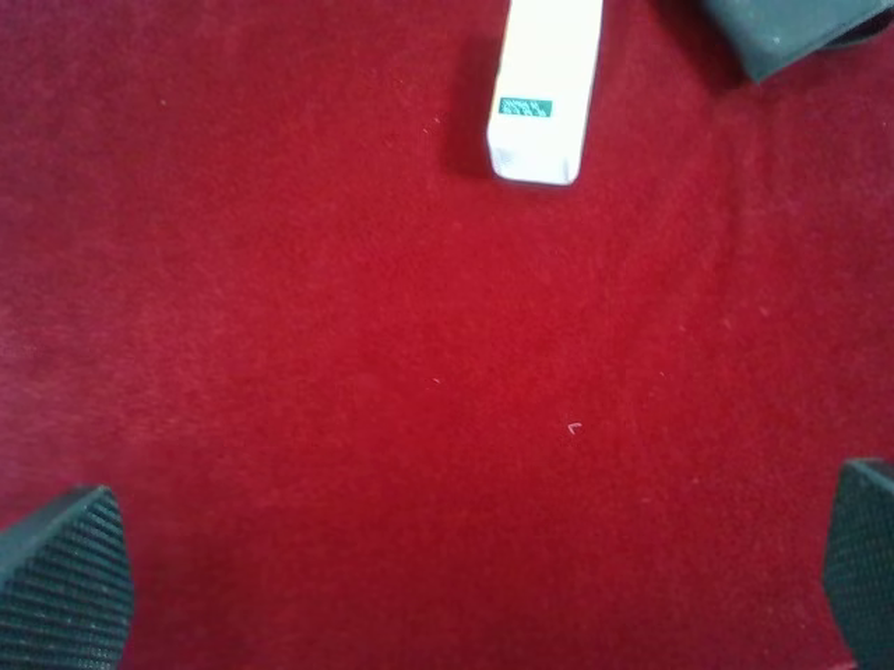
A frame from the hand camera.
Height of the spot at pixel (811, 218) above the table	0.0 cm
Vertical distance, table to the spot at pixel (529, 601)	0.0 cm
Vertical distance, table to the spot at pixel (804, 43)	3.4 cm
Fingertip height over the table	25.5 cm
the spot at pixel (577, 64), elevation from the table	4.1 cm
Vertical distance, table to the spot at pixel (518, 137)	3.8 cm
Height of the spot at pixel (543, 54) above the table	4.2 cm
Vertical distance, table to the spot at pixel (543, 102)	4.1 cm
